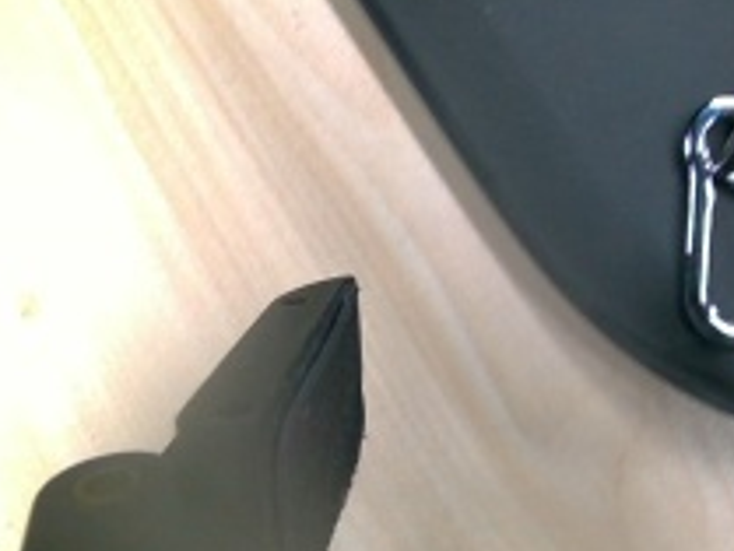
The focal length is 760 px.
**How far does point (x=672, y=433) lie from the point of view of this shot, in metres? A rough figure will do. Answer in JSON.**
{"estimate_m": 0.14}

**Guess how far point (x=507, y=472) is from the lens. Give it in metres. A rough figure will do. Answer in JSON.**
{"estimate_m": 0.15}

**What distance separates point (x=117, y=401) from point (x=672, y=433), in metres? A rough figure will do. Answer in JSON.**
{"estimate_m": 0.12}

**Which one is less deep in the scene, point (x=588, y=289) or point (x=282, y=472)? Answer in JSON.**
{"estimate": "point (x=282, y=472)"}

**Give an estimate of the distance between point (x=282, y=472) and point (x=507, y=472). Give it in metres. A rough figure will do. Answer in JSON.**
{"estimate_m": 0.09}

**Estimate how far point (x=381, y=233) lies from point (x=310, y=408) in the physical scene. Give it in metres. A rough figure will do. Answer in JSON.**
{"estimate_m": 0.08}

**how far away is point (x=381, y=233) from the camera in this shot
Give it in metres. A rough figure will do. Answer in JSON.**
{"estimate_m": 0.16}

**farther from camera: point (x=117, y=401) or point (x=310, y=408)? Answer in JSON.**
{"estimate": "point (x=117, y=401)"}

